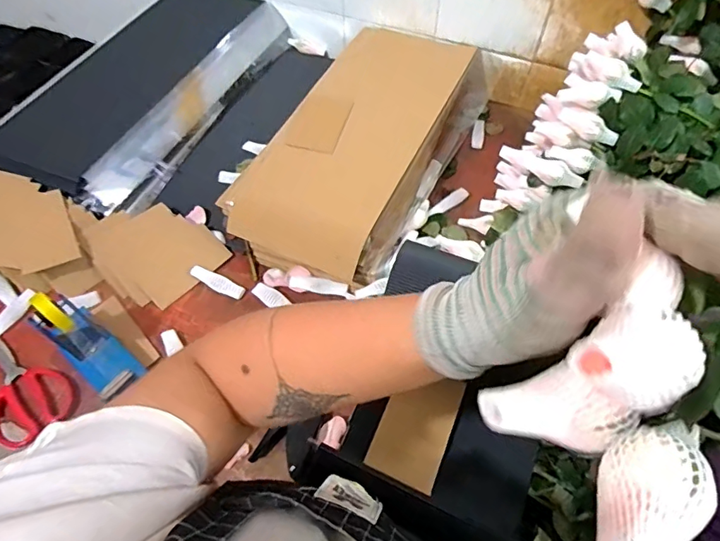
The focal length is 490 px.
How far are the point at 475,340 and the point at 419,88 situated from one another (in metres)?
0.754

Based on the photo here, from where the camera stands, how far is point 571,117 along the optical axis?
700mm

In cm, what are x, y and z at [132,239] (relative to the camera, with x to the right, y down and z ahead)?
(-37.0, -5.1, 78.9)

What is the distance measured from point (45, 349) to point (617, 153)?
2.787 feet

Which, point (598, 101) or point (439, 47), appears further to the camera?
point (439, 47)

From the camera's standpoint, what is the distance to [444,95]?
87.2cm

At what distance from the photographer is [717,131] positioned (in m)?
0.640

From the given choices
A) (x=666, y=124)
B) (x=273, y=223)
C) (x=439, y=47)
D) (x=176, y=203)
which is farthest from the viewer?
(x=439, y=47)

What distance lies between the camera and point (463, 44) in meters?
0.980

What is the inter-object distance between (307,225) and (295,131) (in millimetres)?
164

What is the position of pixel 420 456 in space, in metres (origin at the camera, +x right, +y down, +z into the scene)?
(0.069, 0.211, 0.550)

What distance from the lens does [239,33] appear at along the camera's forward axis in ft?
3.473

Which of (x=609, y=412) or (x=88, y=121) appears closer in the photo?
(x=609, y=412)

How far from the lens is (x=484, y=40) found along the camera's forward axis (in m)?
0.956

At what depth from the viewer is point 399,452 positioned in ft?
1.815

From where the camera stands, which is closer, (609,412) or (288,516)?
(609,412)

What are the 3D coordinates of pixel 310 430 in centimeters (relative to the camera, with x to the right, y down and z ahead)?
(-6.5, 20.9, 63.5)

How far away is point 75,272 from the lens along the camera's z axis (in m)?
0.756

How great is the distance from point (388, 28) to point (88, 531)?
3.352 feet

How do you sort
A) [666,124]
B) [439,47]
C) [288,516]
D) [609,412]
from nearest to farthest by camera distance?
1. [609,412]
2. [288,516]
3. [666,124]
4. [439,47]

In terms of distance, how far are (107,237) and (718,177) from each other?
2.885 ft

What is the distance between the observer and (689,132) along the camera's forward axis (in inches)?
25.96

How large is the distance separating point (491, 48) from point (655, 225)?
2.974 feet
